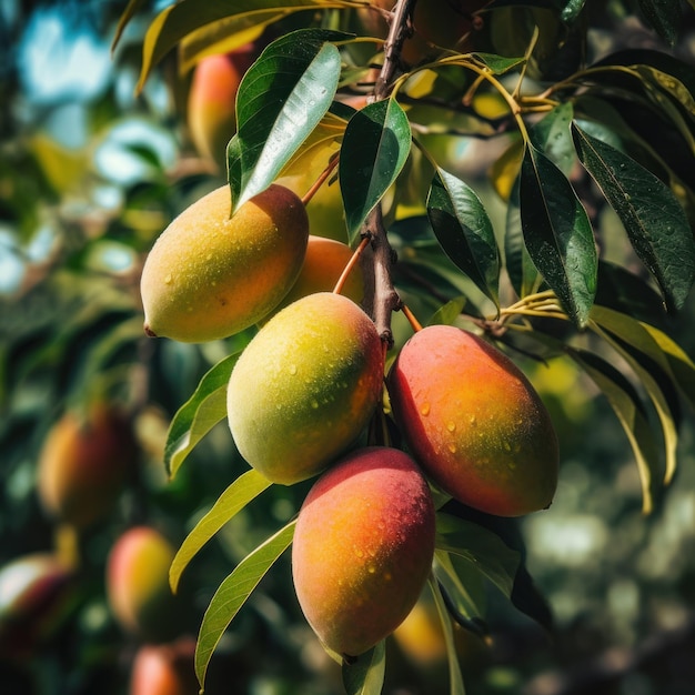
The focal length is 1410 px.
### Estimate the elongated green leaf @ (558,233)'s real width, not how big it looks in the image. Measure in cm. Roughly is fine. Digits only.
4

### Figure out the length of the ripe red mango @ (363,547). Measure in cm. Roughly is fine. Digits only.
11

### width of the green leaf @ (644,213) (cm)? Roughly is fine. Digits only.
3

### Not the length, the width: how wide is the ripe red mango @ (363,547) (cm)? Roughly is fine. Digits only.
7

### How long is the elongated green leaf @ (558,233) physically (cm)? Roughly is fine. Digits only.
10

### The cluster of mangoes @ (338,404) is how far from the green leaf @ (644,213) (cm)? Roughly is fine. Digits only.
20

